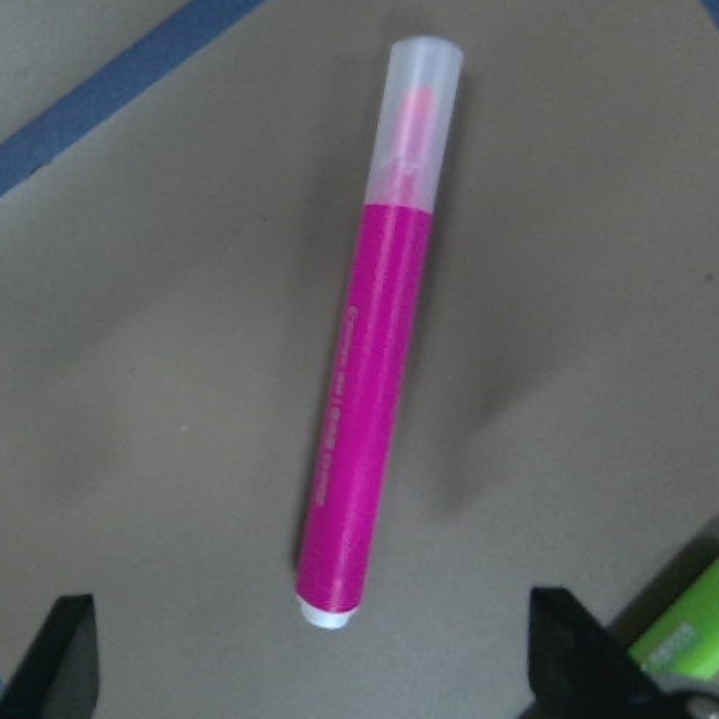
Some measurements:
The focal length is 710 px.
- tool-frame move to the purple pen at pixel x=424, y=65: Right: 2.5 centimetres, up: 12.0 centimetres and forward: 0.8 centimetres.
